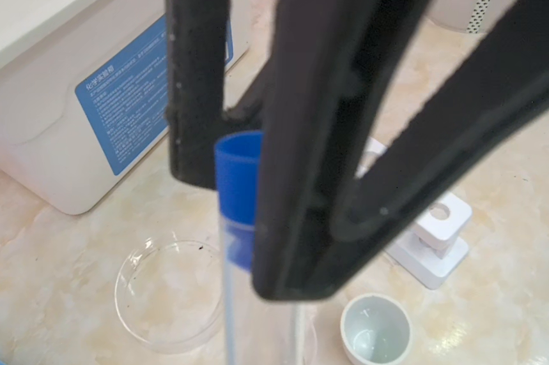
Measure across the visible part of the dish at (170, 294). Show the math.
Physical span ≈ 8.5 cm
Edges: (166, 353), (169, 241)
Apparent span = √((169 − 166)² + (353 − 241)²) = 112 px
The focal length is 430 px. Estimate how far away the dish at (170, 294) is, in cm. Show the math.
Depth = focal length × physical span ÷ apparent span = 430 × 8.5 ÷ 112 = 32.6 cm
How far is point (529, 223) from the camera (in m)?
0.343
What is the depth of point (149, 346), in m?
0.312
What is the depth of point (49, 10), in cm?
25.8
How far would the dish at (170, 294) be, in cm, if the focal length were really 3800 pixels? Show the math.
Depth = focal length × physical span ÷ apparent span = 3800 × 8.5 ÷ 112 = 288.4 cm
